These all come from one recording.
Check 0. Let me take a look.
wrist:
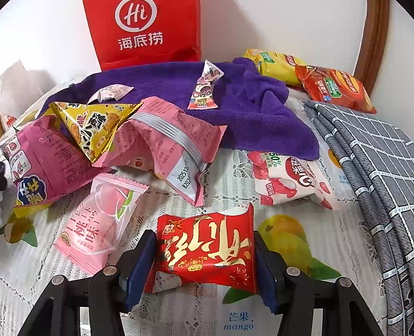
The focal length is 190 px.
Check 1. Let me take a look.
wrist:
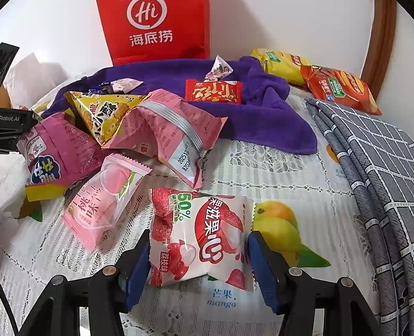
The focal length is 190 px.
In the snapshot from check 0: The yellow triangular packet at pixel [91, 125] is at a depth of 128mm.
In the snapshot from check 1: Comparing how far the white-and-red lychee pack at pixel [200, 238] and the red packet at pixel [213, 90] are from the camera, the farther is the red packet.
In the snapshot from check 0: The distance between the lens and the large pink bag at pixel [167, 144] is 119mm.
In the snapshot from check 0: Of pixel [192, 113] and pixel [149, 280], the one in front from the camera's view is pixel [149, 280].
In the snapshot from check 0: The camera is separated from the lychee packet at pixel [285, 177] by 139mm.
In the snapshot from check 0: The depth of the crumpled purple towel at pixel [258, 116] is 161mm.
